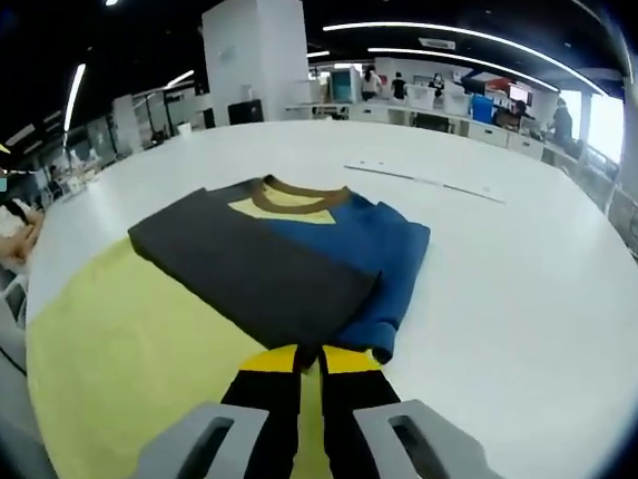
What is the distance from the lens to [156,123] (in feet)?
14.69

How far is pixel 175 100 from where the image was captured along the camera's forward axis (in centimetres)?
449.7

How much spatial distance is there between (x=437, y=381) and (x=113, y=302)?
0.28m

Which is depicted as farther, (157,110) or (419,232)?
(157,110)

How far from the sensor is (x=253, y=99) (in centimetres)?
239.9

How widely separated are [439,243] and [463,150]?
492 millimetres

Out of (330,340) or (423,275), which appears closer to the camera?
(330,340)

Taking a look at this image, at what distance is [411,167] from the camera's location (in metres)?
0.40

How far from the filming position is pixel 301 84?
2.19 meters

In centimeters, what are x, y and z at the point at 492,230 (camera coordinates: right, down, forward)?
(21.2, -1.3, 23.0)

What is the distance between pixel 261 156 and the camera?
1.695 ft

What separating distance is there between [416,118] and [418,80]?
12.342 feet

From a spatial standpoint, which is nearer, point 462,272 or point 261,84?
point 462,272

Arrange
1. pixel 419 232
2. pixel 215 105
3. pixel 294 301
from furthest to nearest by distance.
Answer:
pixel 215 105
pixel 419 232
pixel 294 301

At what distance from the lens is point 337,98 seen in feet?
6.97

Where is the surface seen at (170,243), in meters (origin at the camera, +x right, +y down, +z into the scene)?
(-0.165, 0.004, 0.227)

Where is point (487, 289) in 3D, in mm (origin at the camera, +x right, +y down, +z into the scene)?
(144, 41, 161)

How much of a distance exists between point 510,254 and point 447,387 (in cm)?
17.3

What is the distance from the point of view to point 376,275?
17.1 cm

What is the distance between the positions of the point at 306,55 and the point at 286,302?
12.051ft

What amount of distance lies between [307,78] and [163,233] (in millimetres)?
3458

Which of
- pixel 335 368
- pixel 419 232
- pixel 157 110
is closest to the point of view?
pixel 335 368

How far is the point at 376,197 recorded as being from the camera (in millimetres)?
304
